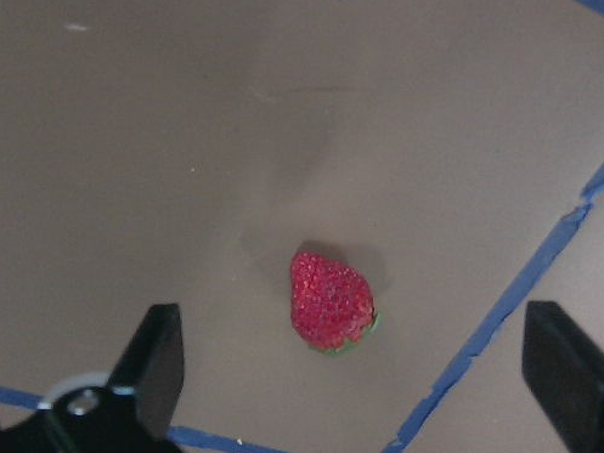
find the forward offset of the strawberry from the fingertips along the tool axis
A: 16.9 centimeters B: 3.5 centimeters C: 7.7 centimeters D: 1.6 centimeters

B

Sideways move to line up with the strawberry, please. Use centimeters.

0.4 centimeters to the left

